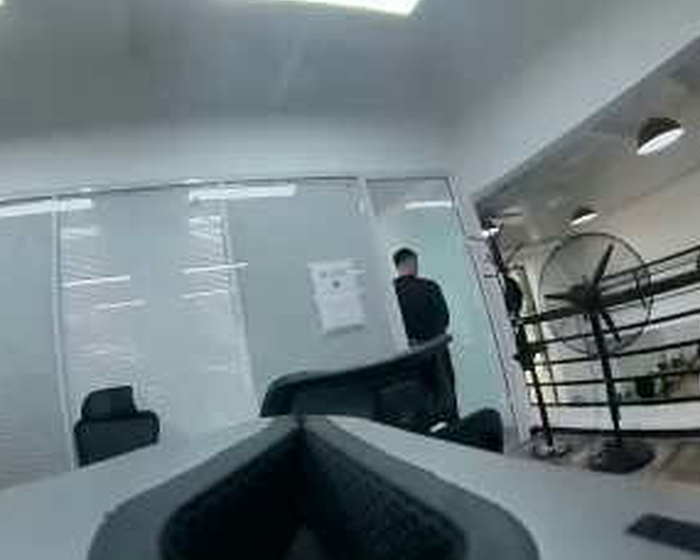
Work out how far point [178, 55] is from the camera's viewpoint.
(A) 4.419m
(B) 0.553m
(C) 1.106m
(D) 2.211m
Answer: (D) 2.211m
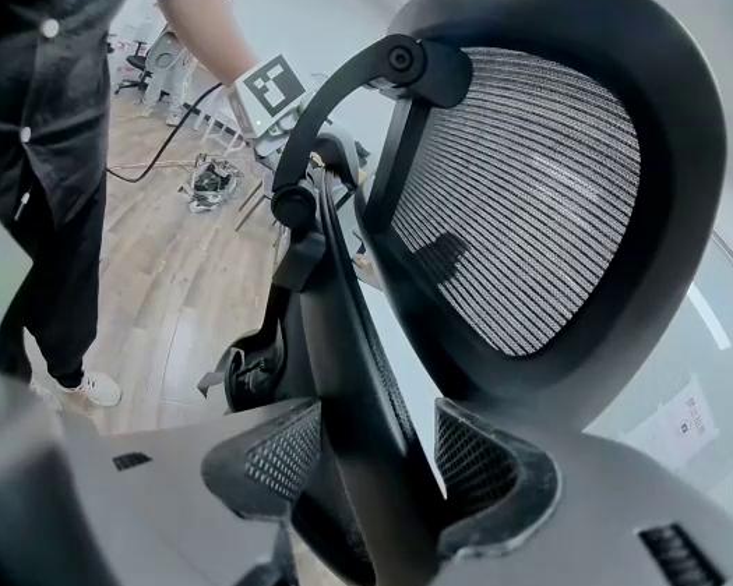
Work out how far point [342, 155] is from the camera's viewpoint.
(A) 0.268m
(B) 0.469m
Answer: (A) 0.268m
